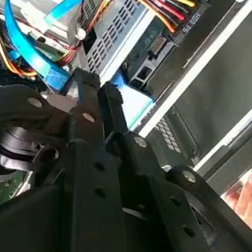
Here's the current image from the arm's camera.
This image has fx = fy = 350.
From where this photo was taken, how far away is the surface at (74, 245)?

6.5 centimeters

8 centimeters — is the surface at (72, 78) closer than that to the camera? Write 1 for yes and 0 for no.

0

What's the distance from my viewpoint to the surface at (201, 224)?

11.3 centimeters

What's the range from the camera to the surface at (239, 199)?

49.5 centimeters

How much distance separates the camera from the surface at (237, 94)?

25.8 centimeters

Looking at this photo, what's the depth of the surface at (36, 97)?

11.1 centimeters

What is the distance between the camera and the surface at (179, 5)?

17.5 centimeters

